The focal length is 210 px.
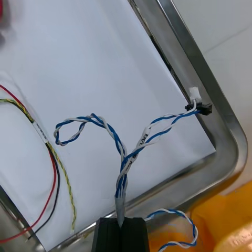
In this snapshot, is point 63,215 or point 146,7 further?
point 63,215

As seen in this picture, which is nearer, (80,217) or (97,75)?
(97,75)

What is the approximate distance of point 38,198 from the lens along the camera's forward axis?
21.7 centimetres

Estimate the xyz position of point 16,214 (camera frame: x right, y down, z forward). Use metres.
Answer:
(-0.116, 0.093, 0.214)

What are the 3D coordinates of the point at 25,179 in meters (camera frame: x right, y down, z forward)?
(-0.105, 0.056, 0.214)

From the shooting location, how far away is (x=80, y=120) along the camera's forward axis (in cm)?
20.7

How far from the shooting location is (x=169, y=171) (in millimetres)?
220

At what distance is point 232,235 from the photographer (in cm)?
16.8

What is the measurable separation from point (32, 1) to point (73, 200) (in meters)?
0.20

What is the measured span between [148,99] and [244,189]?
0.15 meters

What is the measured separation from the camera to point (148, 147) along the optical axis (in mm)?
215

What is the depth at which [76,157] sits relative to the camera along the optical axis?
0.21 meters

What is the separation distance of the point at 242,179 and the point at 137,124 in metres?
0.13

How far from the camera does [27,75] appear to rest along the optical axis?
0.20 metres

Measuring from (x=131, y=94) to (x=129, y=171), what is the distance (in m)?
0.08

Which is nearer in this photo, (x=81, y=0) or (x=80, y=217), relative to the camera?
(x=81, y=0)

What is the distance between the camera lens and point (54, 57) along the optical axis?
197mm

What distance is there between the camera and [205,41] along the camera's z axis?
0.21 meters

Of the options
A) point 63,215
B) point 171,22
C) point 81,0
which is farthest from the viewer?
point 63,215

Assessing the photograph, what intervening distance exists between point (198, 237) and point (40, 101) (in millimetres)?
226

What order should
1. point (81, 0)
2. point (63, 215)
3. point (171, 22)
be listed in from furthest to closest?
point (63, 215) → point (81, 0) → point (171, 22)

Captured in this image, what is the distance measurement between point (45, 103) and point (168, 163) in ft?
0.46

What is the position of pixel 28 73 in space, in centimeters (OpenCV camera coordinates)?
(-9.5, -5.1, 19.8)
